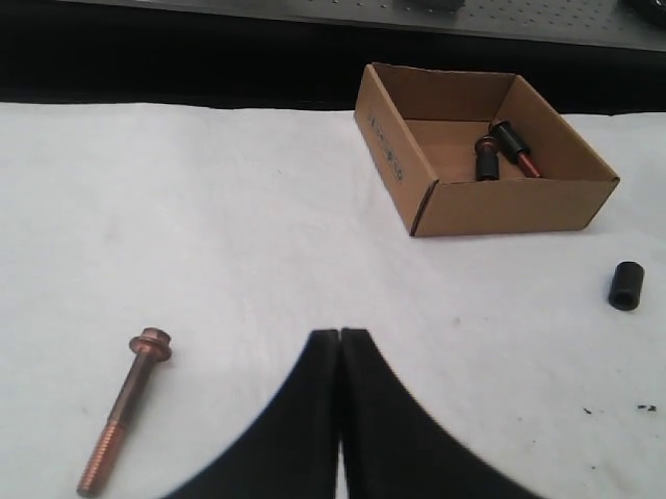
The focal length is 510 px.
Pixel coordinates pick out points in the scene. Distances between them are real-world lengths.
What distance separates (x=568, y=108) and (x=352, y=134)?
0.309 metres

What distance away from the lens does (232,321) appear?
0.936 feet

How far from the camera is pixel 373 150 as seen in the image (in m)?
0.420

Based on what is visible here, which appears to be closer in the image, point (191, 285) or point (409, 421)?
point (409, 421)

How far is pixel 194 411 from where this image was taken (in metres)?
0.246

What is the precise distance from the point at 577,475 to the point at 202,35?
41.6 cm

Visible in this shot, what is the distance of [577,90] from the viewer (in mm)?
590

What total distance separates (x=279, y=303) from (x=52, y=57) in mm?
302

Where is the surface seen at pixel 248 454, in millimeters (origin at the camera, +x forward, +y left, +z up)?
(70, 11, -31)

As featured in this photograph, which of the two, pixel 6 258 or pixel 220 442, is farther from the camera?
pixel 6 258

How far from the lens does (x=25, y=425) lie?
0.745 feet

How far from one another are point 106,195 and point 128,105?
4.30 inches

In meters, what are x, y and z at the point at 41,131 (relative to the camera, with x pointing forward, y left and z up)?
(0.370, 0.209, 0.069)

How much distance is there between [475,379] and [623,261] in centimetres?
18.2

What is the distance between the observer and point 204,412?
0.246 metres

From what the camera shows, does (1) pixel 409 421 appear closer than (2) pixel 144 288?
Yes

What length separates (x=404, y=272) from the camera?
1.107ft

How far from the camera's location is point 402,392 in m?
0.088

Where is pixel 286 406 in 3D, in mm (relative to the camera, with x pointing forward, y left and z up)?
(83, 8, -29)

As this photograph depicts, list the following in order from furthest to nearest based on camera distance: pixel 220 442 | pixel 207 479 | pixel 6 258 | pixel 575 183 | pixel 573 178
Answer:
pixel 573 178
pixel 575 183
pixel 6 258
pixel 220 442
pixel 207 479

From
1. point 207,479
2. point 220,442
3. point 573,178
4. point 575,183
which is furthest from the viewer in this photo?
point 573,178

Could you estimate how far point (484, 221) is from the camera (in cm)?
37.0

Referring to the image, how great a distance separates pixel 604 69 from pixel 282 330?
1.635 ft
